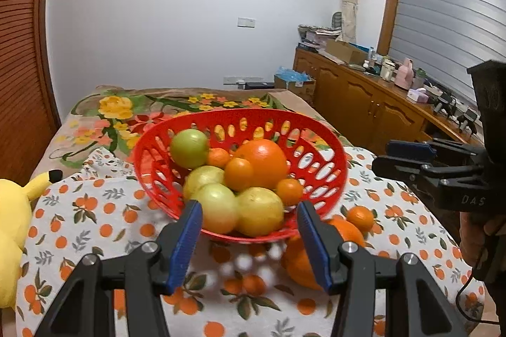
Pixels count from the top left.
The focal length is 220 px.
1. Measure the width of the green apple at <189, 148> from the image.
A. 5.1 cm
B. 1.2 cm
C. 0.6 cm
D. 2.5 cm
A.
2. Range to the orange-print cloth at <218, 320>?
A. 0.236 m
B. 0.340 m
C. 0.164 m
C.
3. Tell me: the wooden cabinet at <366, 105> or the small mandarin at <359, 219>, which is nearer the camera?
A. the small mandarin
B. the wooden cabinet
A.
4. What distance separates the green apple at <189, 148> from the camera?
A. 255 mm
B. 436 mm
A.
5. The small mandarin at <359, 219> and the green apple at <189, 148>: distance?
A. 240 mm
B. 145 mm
A.
